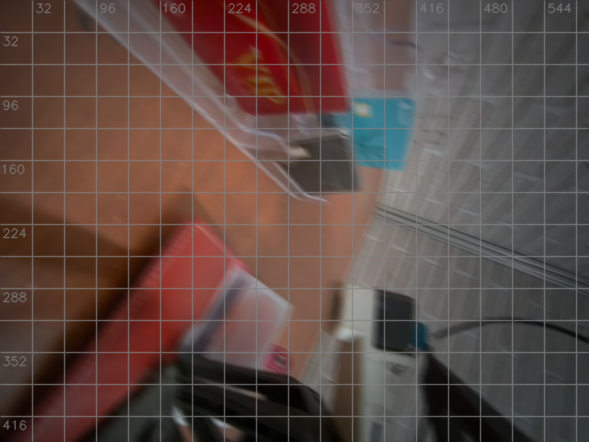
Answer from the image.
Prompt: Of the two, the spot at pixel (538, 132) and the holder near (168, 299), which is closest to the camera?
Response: holder near (168, 299)

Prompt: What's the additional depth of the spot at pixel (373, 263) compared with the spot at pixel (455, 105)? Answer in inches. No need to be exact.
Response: 13

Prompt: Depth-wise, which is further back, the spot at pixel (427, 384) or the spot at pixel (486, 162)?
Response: spot at pixel (486, 162)

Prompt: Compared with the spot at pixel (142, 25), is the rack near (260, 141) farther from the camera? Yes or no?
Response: yes

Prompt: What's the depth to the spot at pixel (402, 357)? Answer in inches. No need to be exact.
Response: 5

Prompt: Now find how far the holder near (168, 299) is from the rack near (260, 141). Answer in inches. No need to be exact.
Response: 3

